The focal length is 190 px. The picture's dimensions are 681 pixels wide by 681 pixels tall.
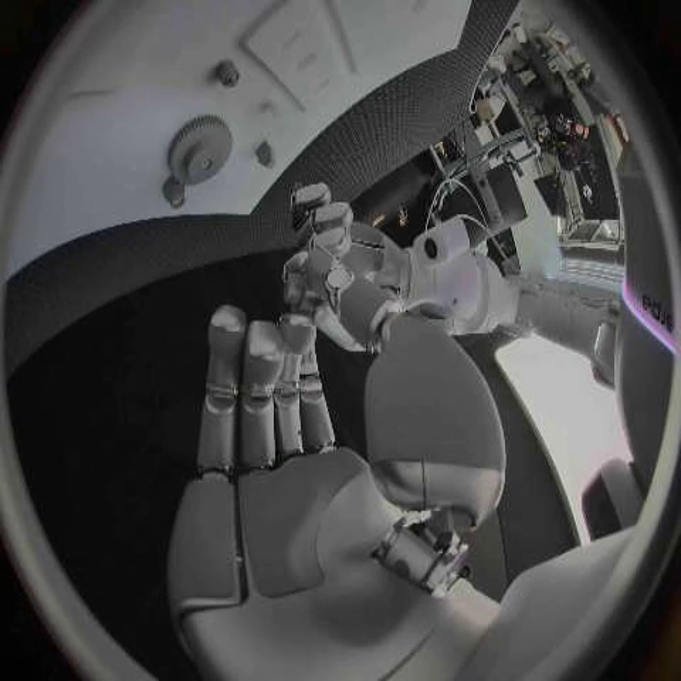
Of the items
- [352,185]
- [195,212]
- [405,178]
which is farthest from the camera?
[405,178]

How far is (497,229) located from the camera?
0.78 meters

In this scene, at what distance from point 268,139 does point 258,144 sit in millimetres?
12

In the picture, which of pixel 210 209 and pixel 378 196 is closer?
pixel 210 209

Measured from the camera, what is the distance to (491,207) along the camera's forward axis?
2.493ft

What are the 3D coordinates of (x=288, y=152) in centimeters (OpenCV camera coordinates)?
(-6.3, -20.4, 20.9)

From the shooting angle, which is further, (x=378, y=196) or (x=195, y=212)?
(x=378, y=196)

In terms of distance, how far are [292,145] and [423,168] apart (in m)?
1.25

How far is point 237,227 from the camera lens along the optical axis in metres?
0.30

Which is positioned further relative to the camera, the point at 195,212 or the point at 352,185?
the point at 352,185

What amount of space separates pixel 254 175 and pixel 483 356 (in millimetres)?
2621

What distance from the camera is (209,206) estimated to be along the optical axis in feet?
0.64

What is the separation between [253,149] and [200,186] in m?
0.07

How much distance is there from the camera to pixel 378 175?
0.49 m

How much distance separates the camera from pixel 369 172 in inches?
17.47

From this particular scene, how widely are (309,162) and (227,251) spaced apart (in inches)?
8.95

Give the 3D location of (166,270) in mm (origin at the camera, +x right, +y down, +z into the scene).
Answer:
(-277, -92, 235)

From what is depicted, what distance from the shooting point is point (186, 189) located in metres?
0.14

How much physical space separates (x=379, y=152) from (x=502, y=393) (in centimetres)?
234.6

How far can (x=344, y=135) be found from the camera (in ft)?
0.79

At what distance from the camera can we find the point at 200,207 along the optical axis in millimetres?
184

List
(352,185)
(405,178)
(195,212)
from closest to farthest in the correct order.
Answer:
(195,212) < (352,185) < (405,178)

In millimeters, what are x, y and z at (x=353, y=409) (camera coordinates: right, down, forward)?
(149, 434, 1457)
